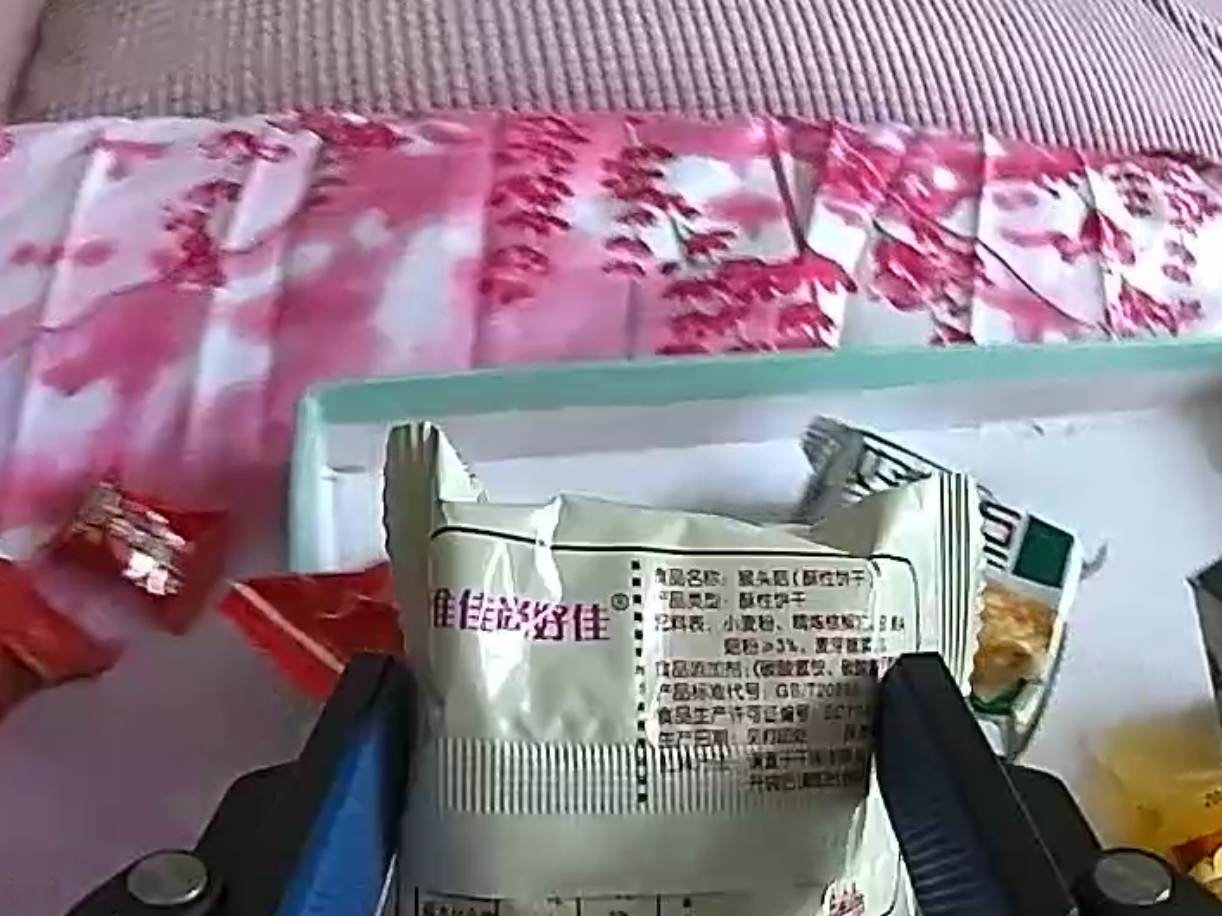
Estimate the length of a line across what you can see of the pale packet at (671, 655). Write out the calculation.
Actual span ≈ 4.2 cm
Endpoints: (653, 894), (683, 511)
Span in the image = sqrt((683 - 653)^2 + (894 - 511)^2) = 384 px
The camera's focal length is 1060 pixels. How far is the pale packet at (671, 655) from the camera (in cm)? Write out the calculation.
Distance from the camera = focal length * actual span / span in the image = 1060 * 4.2 / 384 = 11.6 cm
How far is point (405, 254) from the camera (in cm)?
28.6
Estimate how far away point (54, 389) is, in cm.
24.2
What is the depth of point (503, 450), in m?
0.249
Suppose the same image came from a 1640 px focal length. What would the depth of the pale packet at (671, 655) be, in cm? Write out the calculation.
Distance from the camera = focal length * actual span / span in the image = 1640 * 4.2 / 384 = 17.9 cm
